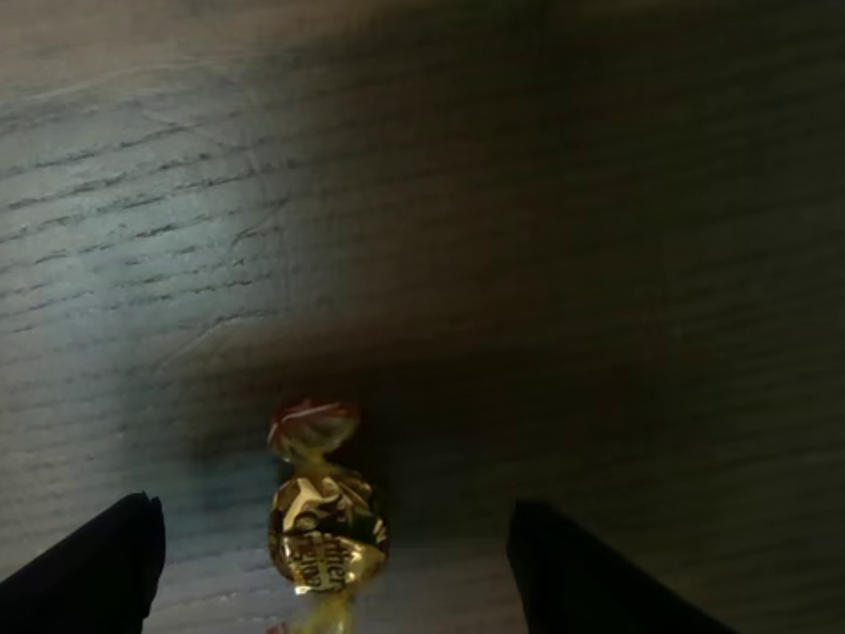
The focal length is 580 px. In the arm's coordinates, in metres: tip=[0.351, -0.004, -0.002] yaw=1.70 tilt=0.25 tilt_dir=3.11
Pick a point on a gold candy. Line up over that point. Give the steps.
Gold candy: at (324, 518)
Spot straight below the gripper: (345, 494)
Gap right in the image ≈ -0.004 m
Gap up in the image ≈ -0.005 m
Image right, in the arm's axes = (cos(yaw), sin(yaw)) = (cos(1.70), sin(1.70)) = (-0.129, 0.992)
Image up, in the arm's axes = (-sin(yaw), cos(yaw)) = (-0.992, -0.129)
Move = gap right * image right + gap up * image up = -0.004 * (-0.129, 0.992) + (-0.005) * (-0.992, -0.129) = (0.005, -0.003) m
New position = tip + move = (0.351, -0.004) + (0.005, -0.003) = (0.356, -0.007) m
Length of the move = sqrt(0.005^2 + (-0.003)^2) = 0.006 m
Lined up before the move (within 0.02 m)? 0.006 < 0.02, so yes
